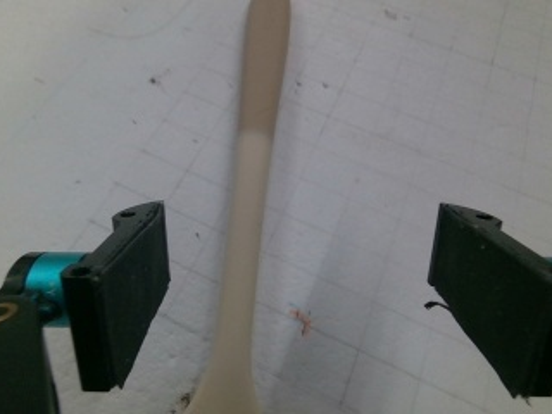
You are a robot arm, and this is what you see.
Straight-line distance, the handle near (x=252, y=199) to pixel (x=268, y=159): 2.2 centimeters.
From where the picture was taken, pixel (x=407, y=204) is about 17.3 centimeters away.
Weighing pixel (x=49, y=268) against the handle near (x=252, y=199) for camera distance, the nearer is pixel (x=49, y=268).
Comparing pixel (x=451, y=187) with pixel (x=352, y=394), the nearer to the camera is pixel (x=352, y=394).
The depth at pixel (x=268, y=159) is 17.6 centimeters.
As far as I can tell, pixel (x=69, y=45) is 19.7 centimeters from the camera.
